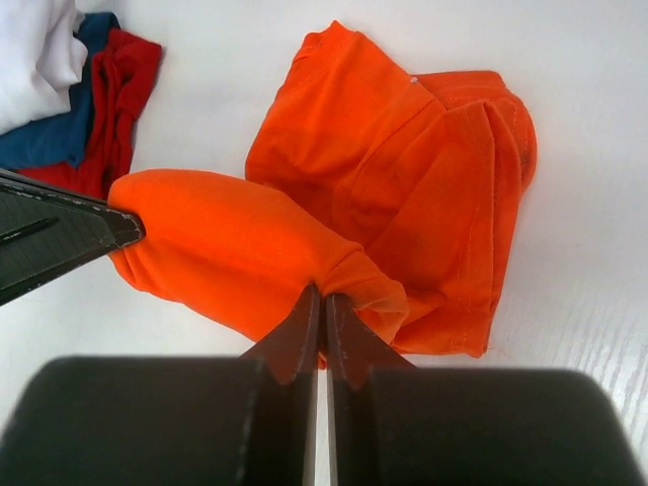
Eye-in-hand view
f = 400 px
Where along the depth axis is the orange t-shirt at [405, 172], counting from the camera (cm)? Reply in plain English.
It's about 26.4 cm away.
So how much further back is pixel [205, 331] than pixel [511, 95], then (cm)? Reply in plain English.
Depth difference is 10.3 cm.
Between pixel [135, 148] and pixel [620, 389], which is further from where the shot was taken? Reply in plain English.
Pixel [135, 148] is deeper.
Looking at this photo, what's the depth of pixel [515, 192] (cm)? Reply in plain English.
It's about 23.0 cm away.
I want to know how far pixel [513, 211] is from the camera. In cm, please. Reply in plain English.
It's about 23.2 cm away.
